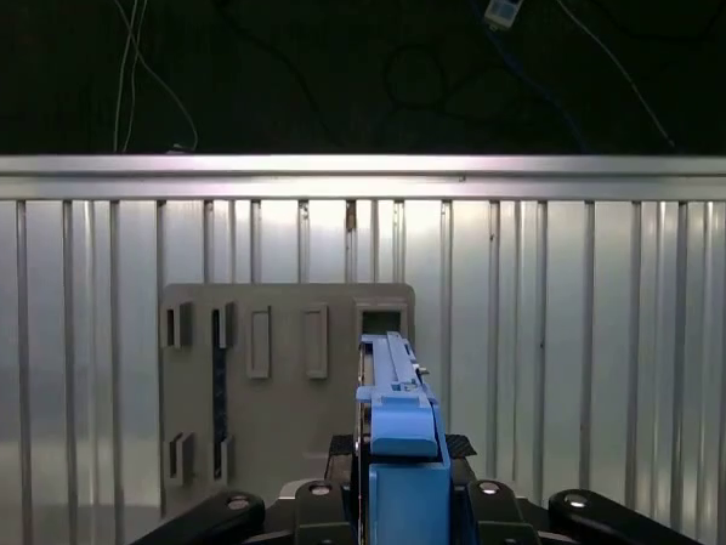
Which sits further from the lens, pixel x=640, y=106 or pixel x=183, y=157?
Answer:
Pixel x=640, y=106
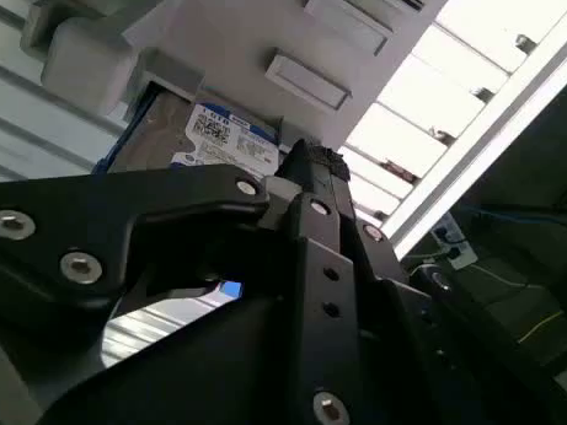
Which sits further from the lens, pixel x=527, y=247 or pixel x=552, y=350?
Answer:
Pixel x=552, y=350
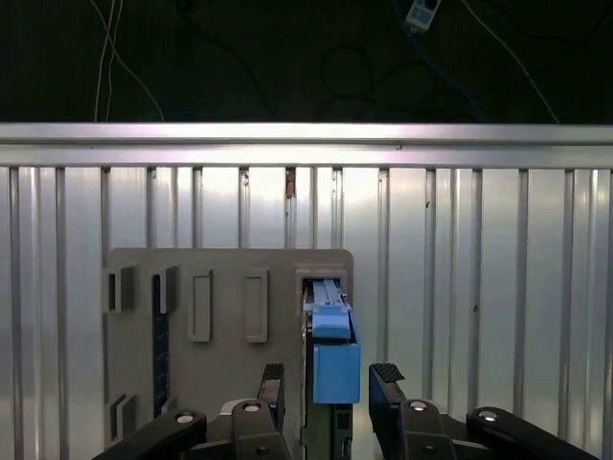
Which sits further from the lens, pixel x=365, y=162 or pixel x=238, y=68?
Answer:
Pixel x=238, y=68
